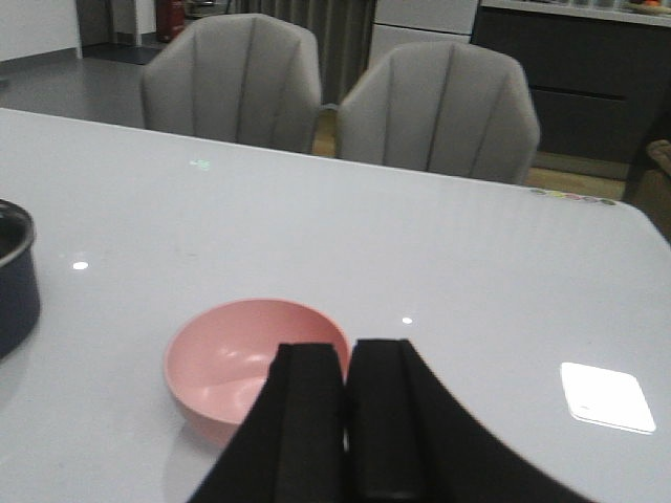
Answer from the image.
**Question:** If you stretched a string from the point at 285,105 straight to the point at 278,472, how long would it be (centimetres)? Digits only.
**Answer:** 128.0

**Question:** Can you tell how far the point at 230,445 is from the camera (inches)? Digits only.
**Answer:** 3.1

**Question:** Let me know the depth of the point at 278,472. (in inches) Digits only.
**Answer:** 2.8

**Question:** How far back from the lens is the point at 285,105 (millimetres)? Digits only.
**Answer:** 1293

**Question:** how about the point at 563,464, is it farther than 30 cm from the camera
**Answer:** Yep

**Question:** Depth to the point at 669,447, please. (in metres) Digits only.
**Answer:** 0.409

